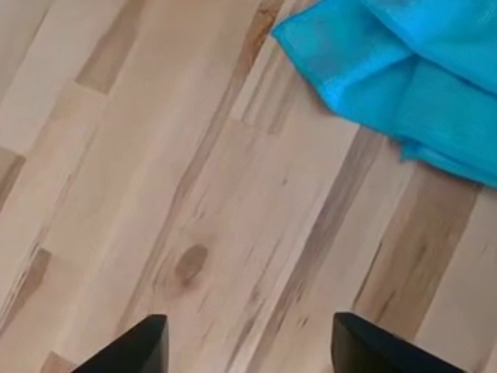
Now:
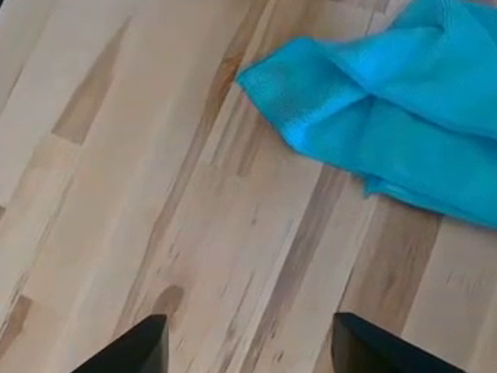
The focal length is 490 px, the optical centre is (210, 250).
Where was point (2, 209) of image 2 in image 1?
[22, 159]
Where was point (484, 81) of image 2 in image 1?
out of view
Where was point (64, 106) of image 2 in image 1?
[89, 53]
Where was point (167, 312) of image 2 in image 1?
[191, 271]
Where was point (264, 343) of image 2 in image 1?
[288, 308]
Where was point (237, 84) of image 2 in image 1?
[272, 37]
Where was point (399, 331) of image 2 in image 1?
[429, 302]
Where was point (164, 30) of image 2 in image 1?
out of view
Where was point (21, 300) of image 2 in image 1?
[41, 253]
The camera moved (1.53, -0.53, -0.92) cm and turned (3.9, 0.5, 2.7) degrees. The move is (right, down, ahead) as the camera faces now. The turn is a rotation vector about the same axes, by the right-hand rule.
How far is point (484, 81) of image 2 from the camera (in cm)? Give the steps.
In image 1: out of view, so can't triangulate
Depth by eye ≈ 31.3 cm
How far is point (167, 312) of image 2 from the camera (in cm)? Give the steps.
In image 1: (191, 271)
Lens distortion: small
With the camera's turn undone = (191, 271) rotated by (-3.9, -0.5, -2.7) degrees = (188, 306)
Disparity in x = 188 - 167 = 21 px
Pixels from centre = 188 - 210 = -22 px
Depth = (focal length * move right - pixels from centre * move ahead) / disparity = (490 * 1.53 - (-22) * (-0.92)) / 21 = (749.7 - 20.24) / 21 = 729.46 / 21 = 34.7 cm
